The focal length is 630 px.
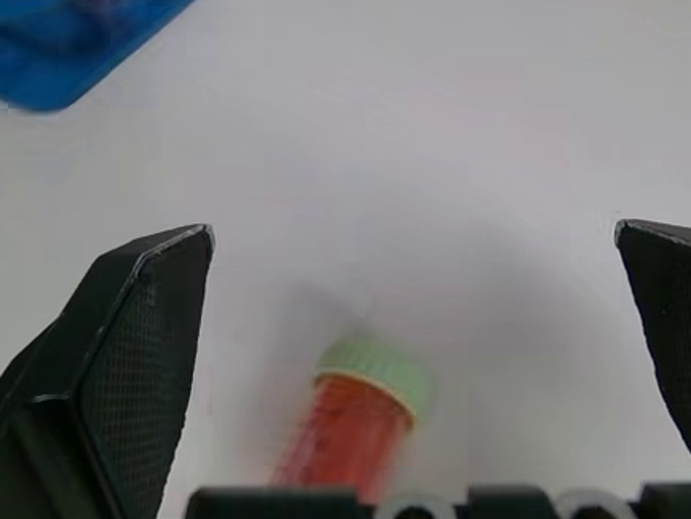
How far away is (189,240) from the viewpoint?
0.311ft

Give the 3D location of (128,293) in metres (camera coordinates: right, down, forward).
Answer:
(-0.025, 0.004, 0.073)

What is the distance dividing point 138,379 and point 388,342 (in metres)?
0.144

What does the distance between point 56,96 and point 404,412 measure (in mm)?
193

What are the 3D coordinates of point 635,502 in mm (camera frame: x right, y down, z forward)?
(24, 20, 51)

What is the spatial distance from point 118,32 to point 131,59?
15 mm

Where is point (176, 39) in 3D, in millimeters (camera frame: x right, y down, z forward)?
(-79, -104, 292)

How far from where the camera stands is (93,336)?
6.6cm

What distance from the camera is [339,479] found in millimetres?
165

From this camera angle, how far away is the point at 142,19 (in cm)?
28.9

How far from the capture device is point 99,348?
0.066 m

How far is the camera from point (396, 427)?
0.580 ft

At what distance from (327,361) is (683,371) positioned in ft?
0.401

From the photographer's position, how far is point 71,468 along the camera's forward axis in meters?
0.065

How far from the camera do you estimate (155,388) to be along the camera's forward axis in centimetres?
7.9

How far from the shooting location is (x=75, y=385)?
0.061 metres

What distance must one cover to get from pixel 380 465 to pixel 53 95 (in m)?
0.200

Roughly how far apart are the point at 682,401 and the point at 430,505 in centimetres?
4.9
